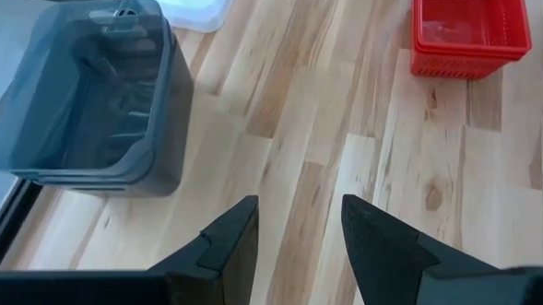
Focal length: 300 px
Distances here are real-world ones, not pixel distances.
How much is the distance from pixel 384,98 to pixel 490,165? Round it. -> Approximately 0.15 m.
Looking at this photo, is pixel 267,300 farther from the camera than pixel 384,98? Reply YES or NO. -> NO.
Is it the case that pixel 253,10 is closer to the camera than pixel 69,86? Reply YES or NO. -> NO.
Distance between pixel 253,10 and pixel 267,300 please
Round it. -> Approximately 0.41 m.
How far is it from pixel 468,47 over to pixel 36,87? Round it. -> Approximately 0.47 m.
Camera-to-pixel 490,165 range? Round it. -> Approximately 0.34 m.
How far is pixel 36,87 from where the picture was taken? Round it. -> Approximately 0.31 m.
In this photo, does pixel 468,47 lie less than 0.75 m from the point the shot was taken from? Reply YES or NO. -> YES.
